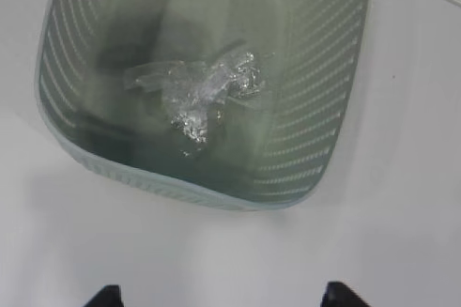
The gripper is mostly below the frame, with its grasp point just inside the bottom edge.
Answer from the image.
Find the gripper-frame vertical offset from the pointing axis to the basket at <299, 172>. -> It's 2.2 cm down.
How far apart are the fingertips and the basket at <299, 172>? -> I'd put it at 15.6 cm.
